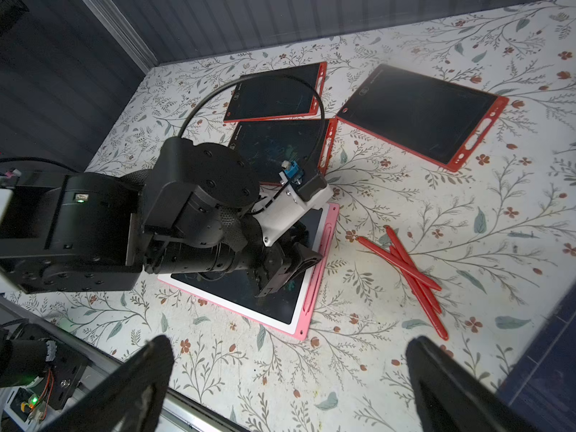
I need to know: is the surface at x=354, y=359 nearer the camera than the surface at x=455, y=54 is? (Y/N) Y
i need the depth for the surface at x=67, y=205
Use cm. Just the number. 17.3
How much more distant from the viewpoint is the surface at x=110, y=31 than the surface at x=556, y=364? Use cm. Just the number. 50.4
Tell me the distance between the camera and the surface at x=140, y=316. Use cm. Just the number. 41.1
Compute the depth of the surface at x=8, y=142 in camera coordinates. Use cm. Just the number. 56.9
